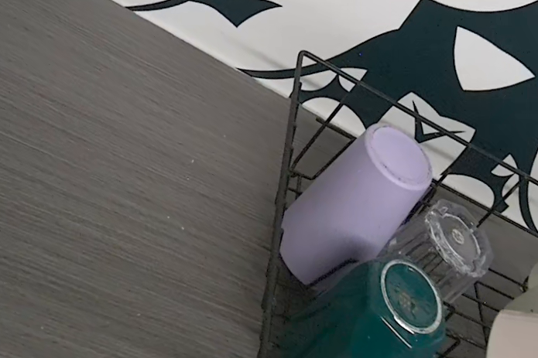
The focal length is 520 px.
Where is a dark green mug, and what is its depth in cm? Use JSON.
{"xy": [362, 342], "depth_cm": 31.9}
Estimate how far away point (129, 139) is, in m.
0.475
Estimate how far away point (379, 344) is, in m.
0.316
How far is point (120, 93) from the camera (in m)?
0.503
